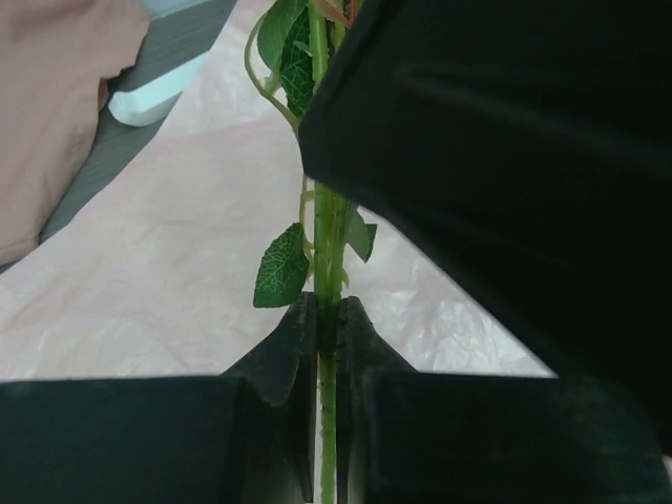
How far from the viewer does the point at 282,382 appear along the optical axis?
0.078m

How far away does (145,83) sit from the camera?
0.456m

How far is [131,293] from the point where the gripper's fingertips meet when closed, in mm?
274

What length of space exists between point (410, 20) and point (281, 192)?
0.343 meters

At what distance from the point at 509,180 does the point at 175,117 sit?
1.414ft

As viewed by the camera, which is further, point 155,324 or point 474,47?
point 155,324

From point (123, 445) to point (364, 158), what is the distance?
0.058 metres

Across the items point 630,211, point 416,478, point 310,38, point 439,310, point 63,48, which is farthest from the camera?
point 63,48

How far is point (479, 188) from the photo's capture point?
0.062 meters

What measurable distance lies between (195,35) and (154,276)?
272mm

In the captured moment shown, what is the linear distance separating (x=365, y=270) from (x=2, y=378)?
285 mm

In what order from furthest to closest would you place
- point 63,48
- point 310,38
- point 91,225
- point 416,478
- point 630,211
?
point 63,48
point 91,225
point 310,38
point 630,211
point 416,478

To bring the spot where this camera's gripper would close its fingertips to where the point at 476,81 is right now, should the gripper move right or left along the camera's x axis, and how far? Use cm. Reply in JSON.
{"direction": "right", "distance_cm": 2.2}

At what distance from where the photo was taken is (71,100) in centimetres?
41.0

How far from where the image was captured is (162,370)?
13.51 inches

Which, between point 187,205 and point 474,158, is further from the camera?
point 187,205

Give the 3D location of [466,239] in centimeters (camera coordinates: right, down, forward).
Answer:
(1.9, -0.2, 6.5)

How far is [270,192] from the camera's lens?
40.1 cm

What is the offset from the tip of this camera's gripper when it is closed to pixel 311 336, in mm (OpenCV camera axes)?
(-2, 1, -44)

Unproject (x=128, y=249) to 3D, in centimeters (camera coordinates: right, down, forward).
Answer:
(-17.8, -0.2, 38.5)

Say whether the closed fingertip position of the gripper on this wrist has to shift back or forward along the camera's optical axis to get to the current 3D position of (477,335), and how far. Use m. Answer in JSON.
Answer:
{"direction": "forward", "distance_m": 0.194}

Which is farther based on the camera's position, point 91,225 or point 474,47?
point 91,225

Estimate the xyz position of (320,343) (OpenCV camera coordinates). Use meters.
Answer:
(-0.004, 0.023, 0.112)

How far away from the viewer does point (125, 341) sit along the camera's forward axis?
351 millimetres

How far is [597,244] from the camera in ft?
0.176

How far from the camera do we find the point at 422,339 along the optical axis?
13.59 inches
